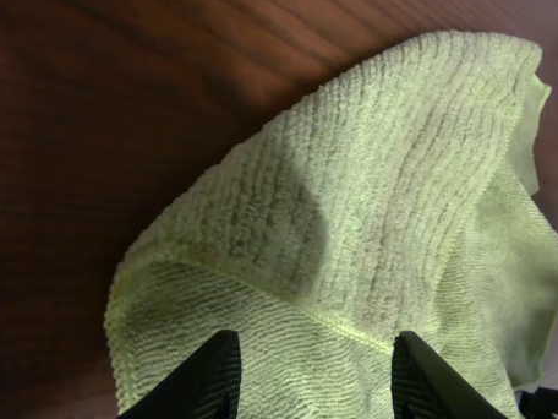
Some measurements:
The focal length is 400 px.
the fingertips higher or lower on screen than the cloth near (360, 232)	lower
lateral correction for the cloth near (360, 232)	right
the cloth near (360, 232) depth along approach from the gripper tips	2.6 in
